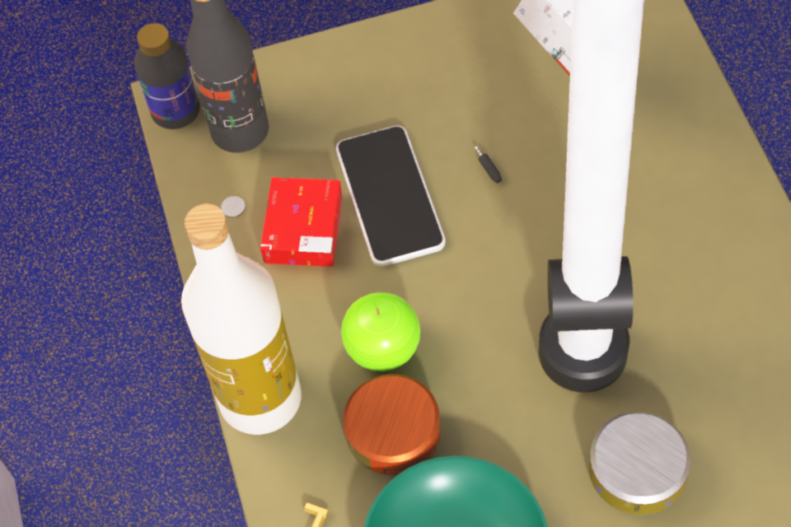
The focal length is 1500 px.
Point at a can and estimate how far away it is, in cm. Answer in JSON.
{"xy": [639, 463], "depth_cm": 127.9}
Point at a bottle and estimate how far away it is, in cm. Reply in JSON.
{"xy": [238, 329], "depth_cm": 118.8}
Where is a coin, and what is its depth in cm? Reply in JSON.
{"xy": [233, 207], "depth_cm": 147.4}
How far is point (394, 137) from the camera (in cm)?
149.8
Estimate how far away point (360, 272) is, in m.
1.431
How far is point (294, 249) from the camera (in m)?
1.415
